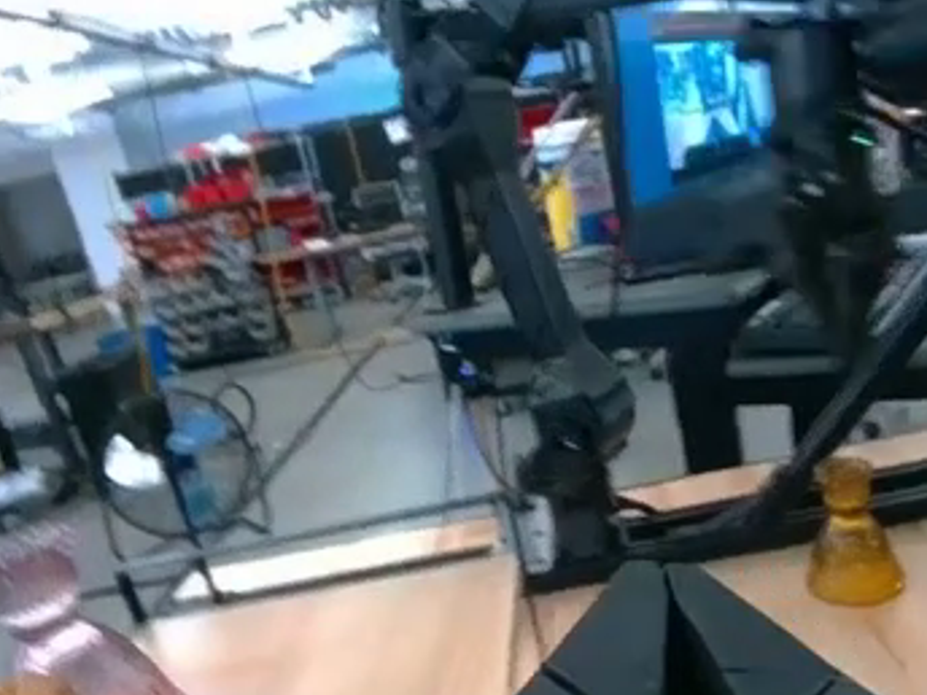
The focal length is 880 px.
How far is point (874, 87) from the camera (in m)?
0.515
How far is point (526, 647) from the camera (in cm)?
38.5
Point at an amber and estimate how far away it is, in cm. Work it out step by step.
Position in the image: (855, 569)
Edges: (856, 459), (856, 604)
Size in pixels = 604 - 459 = 145 px
True size: about 9.7 cm
Depth = focal length * true size / size in pixels = 880 * 9.7 / 145 = 58.9 cm
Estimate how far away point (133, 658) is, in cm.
34.0
